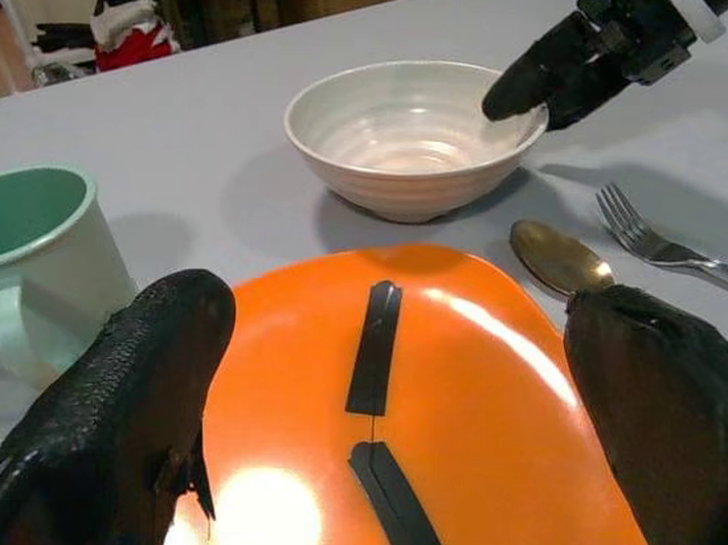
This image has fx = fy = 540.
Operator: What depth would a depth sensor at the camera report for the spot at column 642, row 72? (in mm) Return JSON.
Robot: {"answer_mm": 282}
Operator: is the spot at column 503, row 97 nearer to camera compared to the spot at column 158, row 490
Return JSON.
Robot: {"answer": false}
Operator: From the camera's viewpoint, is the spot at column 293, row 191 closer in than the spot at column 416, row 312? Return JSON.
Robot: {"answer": false}
